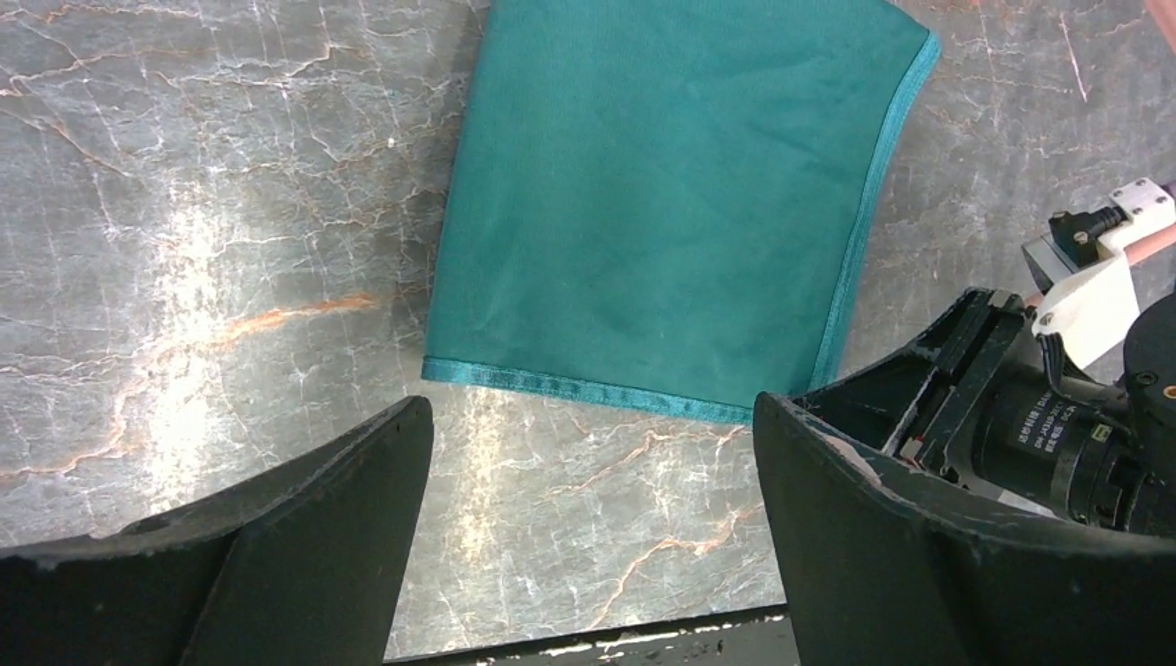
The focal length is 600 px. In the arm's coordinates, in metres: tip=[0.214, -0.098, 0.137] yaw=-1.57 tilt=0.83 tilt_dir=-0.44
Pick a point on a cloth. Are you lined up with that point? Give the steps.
Cloth: pixel (684, 124)
Where the gripper would land if lowered vertically: (475, 341)
Offset right in the picture ~ 0.107 m
Offset up in the picture ~ 0.098 m
Picture right, in the arm's axes = (cos(yaw), sin(yaw)) = (cos(-1.57), sin(-1.57)) = (0.001, -1.000)
Picture up, in the arm's axes = (-sin(yaw), cos(yaw)) = (1.000, 0.001)
Move = offset right * picture right + offset up * picture up = 0.107 * (0.001, -1.000) + 0.098 * (1.000, 0.001) = (0.098, -0.107) m
Goal = tip + move = (0.214, -0.098) + (0.098, -0.107) = (0.312, -0.205) m
Length of the move = sqrt(0.098**2 + (-0.107)**2) = 0.145 m
Lined up (within 0.02 m)? 0.145 >= 0.02, so no
